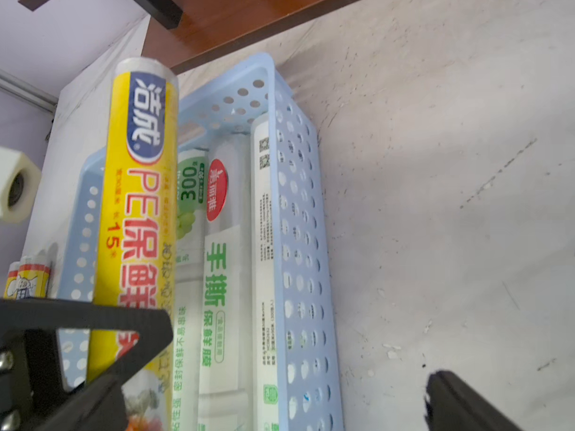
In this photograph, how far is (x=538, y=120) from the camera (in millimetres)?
193

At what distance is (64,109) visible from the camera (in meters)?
0.678

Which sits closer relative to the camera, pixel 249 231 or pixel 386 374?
pixel 386 374

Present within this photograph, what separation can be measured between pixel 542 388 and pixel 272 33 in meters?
0.351

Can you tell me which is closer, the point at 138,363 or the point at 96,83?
the point at 138,363

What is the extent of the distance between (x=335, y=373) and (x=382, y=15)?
0.267 m

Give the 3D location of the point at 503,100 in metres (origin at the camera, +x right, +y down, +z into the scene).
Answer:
(0.136, -0.068, 0.206)

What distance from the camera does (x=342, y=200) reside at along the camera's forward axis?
0.248m

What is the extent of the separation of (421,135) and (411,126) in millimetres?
10

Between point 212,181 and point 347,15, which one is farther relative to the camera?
point 347,15

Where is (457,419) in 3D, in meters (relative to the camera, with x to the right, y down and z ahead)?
(0.042, 0.047, 0.082)

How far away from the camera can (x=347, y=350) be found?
21.9 cm

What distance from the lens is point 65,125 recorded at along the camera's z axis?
2.106ft

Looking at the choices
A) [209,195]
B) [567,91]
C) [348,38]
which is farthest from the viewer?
[348,38]

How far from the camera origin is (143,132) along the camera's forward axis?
0.175 meters

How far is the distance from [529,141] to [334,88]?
148 mm

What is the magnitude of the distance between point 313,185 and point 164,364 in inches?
5.86

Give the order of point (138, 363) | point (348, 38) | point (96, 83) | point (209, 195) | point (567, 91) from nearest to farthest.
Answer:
point (138, 363), point (567, 91), point (209, 195), point (348, 38), point (96, 83)

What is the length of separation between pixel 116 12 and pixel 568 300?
70.4cm

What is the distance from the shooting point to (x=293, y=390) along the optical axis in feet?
0.527

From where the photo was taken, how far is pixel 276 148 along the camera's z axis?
189 millimetres

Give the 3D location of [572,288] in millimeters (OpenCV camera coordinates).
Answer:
(144, 35, 168)

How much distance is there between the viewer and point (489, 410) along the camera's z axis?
0.074m
